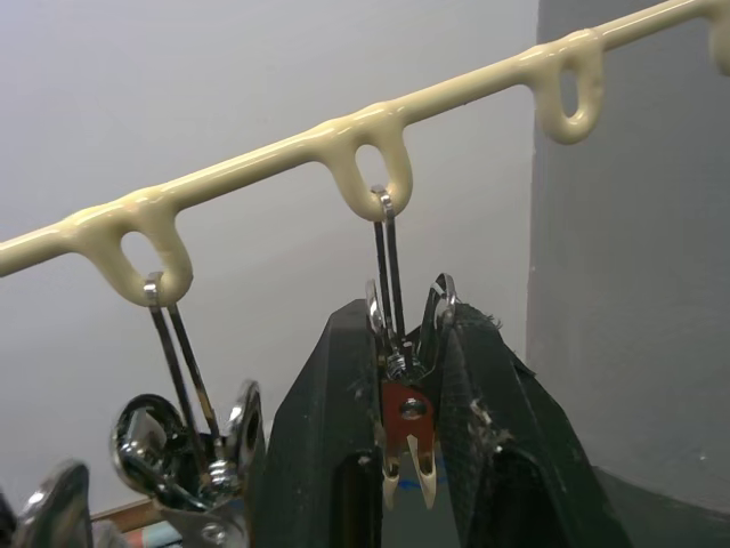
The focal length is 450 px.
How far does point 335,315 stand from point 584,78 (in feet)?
0.26

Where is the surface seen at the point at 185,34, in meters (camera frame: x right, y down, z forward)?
(-0.262, -0.347, 0.662)

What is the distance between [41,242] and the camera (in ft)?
0.29

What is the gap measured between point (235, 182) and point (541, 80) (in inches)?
2.79

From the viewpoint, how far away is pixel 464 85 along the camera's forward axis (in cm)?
9.7

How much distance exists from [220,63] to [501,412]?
0.75 m

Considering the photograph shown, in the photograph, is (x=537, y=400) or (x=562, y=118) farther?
(x=562, y=118)

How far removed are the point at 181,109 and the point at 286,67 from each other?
17.8cm

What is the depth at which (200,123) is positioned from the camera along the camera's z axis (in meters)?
0.72

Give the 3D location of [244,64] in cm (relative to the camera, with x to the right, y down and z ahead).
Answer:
(-18.3, -31.9, 70.0)

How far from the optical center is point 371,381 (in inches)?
2.79

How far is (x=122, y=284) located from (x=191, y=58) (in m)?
0.69

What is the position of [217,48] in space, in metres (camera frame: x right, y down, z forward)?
(-0.220, -0.335, 0.681)

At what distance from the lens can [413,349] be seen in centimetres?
9.3

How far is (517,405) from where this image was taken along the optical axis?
65 mm

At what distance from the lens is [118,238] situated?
0.09 metres

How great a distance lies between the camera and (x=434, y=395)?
0.09 meters

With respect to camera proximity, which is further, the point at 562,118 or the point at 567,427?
the point at 562,118

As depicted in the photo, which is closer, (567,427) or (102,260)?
(567,427)

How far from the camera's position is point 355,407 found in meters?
0.07
